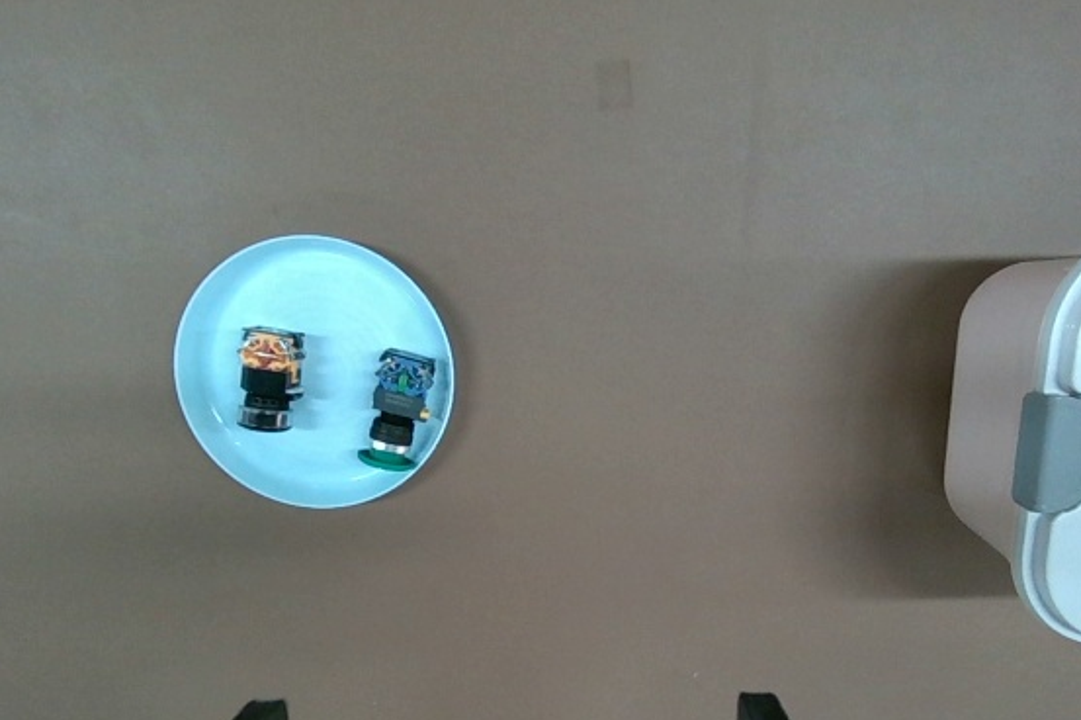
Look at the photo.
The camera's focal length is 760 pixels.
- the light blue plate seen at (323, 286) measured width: 18.5cm
